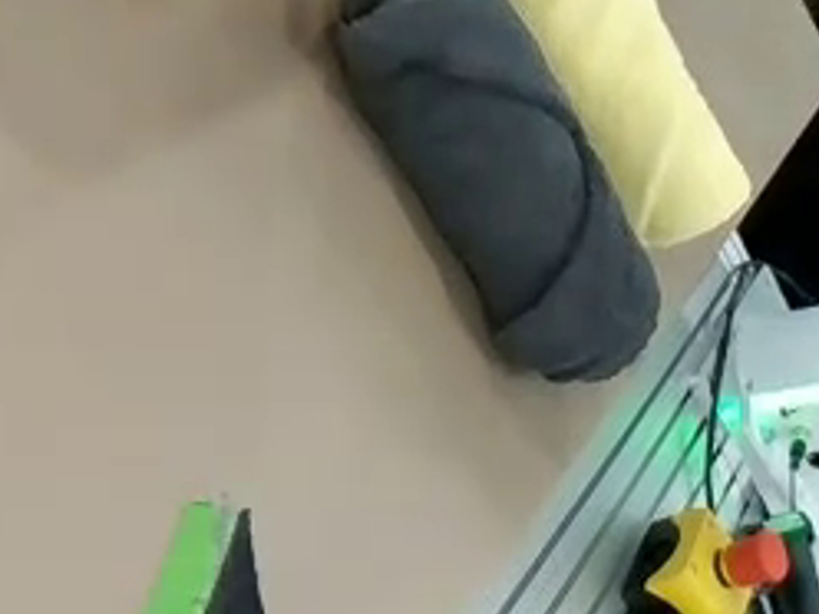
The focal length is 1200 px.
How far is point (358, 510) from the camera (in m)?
0.45
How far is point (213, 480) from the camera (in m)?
0.40
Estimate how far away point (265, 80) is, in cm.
48.5
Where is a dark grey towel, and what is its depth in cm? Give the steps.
Position in the image: (454, 90)
Opposite edges: (427, 208), (576, 123)
Size in the image = sqrt((576 - 427)**2 + (208 - 123)**2) = 172 px
True size ~ 7.5 cm
Distance = focal length * true size / size in the image = 1200 * 7.5 / 172 = 52.3 cm
